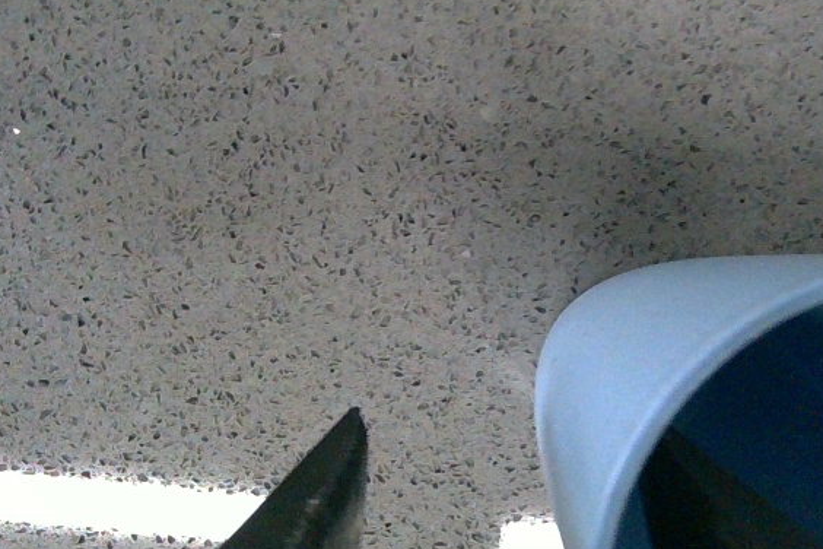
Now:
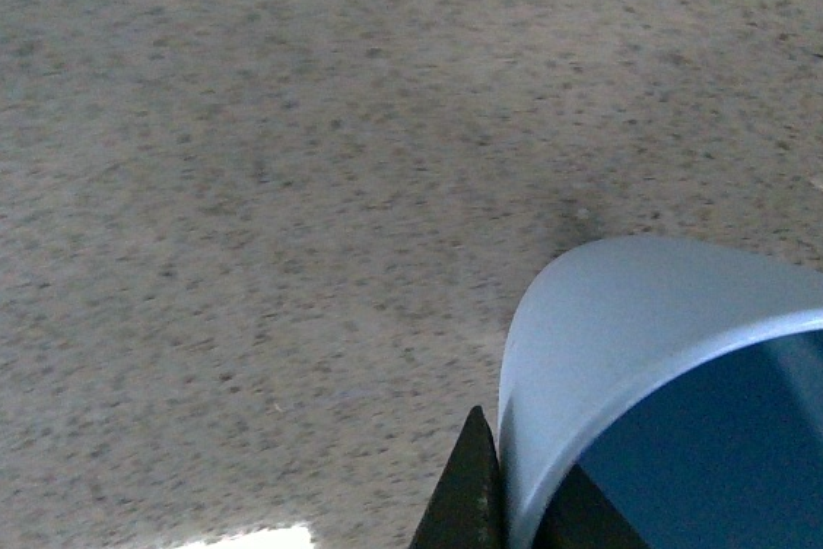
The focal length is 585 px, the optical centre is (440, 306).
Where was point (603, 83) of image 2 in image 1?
out of view
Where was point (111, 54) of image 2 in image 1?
out of view
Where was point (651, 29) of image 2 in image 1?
out of view
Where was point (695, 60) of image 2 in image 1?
out of view
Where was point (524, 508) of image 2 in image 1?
on the gripper
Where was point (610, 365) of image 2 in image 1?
moved
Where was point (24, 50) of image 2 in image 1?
out of view
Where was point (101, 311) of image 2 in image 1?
[747, 194]
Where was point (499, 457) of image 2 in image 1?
on the gripper
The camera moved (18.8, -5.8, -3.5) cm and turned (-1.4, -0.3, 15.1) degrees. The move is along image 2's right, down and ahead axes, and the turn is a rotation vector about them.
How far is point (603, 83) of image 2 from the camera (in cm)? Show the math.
In image 1: out of view, so can't triangulate
Depth by eye ~ 18.9 cm
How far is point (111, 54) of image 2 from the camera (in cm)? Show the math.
In image 1: out of view, so can't triangulate
Depth by eye ~ 18.4 cm
